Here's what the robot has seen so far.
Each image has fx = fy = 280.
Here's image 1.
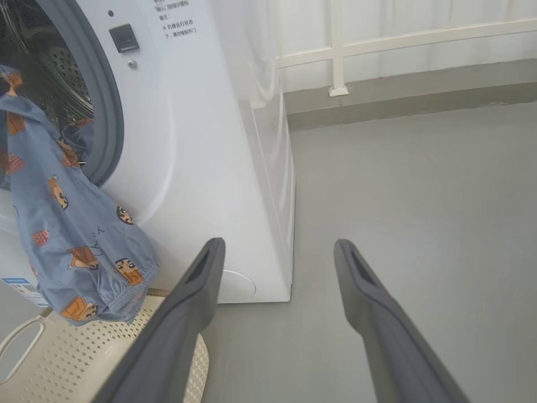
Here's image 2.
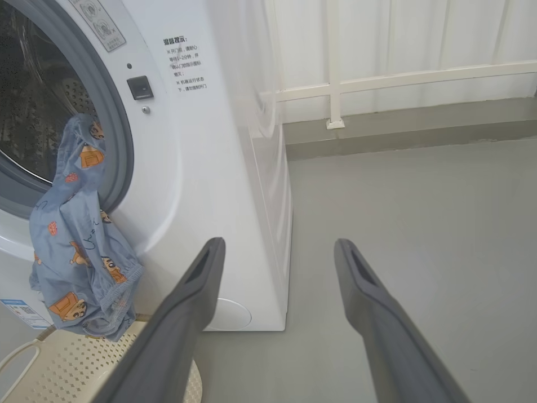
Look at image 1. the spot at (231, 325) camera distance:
513 mm.
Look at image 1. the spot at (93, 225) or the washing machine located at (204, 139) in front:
The washing machine located at (204, 139).
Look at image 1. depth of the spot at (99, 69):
291 mm.
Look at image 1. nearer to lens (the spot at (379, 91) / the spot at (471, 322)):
The spot at (471, 322).
